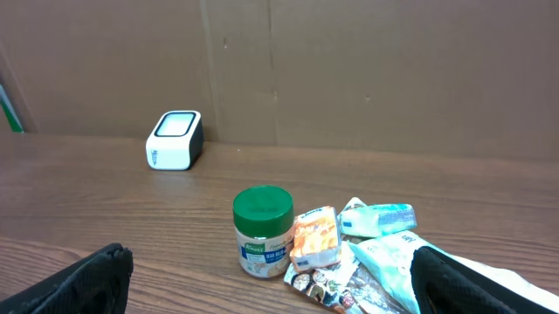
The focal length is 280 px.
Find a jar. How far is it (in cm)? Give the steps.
Location: (263, 204)
Edges: (263, 186), (263, 277)
Apparent size = 277 - 186 = 91 px
Physical size ≈ 10.0 cm
Distance = focal length · physical size / apparent size = 280 · 10.0 / 91 = 30.8 cm
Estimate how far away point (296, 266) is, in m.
0.290
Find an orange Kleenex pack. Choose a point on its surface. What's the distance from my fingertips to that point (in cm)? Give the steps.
Where the fingertips would meet: pixel (276, 259), depth ≈ 9.5 cm
Orange Kleenex pack: pixel (317, 244), depth ≈ 28.8 cm
Ahead = object depth - fingertip depth = 28.8 - 9.5 = 19.3 cm
Right of the fingertips ≈ 4.1 cm
Down from the fingertips ≈ 5.6 cm
Total distance = √(ahead² + right² + down²) = √(19.3² + 4.1² + 5.6²) = 20.5 cm
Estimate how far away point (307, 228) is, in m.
0.313
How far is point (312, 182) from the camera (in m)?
0.498
